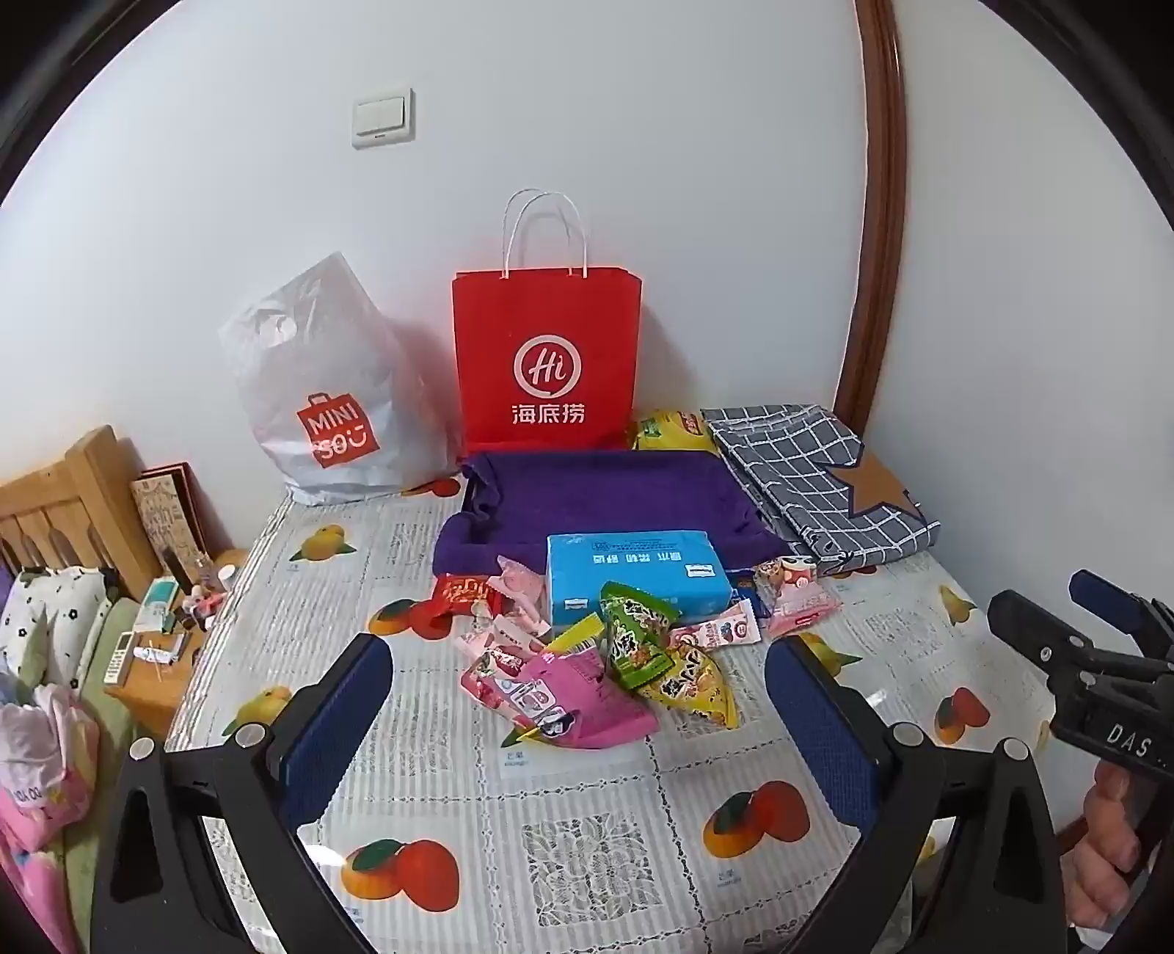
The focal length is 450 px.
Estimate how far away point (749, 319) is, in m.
0.656
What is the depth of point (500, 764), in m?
0.280
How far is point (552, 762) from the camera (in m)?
0.286
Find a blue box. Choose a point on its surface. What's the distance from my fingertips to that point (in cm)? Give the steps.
Where the fingertips would meet: at (579, 627), depth ≈ 13.1 cm
Blue box: at (670, 564), depth ≈ 38.4 cm
Ahead = object depth - fingertip depth = 38.4 - 13.1 = 25.3 cm
Right of the fingertips ≈ 7.9 cm
Down from the fingertips ≈ 1.3 cm
Total distance = √(ahead² + right² + down²) = √(25.3² + 7.9² + 1.3²) = 26.5 cm
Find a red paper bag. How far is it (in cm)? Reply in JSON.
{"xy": [544, 339], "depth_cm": 52.4}
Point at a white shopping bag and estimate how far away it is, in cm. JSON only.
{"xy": [332, 395], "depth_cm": 46.3}
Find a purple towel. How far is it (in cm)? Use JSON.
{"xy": [519, 498], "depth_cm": 56.8}
